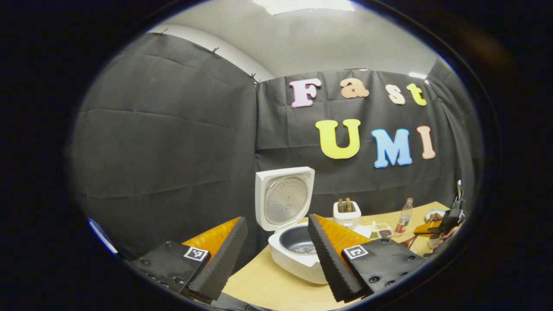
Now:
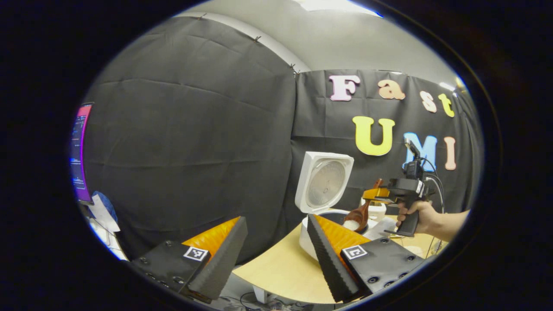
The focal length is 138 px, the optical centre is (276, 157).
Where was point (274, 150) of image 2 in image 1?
[238, 166]
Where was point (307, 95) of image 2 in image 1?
[268, 105]
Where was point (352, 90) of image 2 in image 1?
[313, 94]
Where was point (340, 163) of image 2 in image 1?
[299, 178]
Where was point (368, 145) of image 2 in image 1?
[334, 149]
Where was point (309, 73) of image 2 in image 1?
[269, 82]
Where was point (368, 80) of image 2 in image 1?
[329, 81]
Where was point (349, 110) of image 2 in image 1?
[312, 116]
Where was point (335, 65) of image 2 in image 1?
[297, 69]
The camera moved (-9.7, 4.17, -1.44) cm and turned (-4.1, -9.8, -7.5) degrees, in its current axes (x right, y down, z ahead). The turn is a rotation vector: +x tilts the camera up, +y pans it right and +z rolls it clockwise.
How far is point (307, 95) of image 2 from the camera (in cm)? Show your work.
Match in image 1: (268, 105)
Lens distortion: too large to triangulate
Depth ≈ 124.3 cm
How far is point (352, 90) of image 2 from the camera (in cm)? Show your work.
Match in image 1: (313, 94)
Lens distortion: too large to triangulate
Depth ≈ 99.2 cm
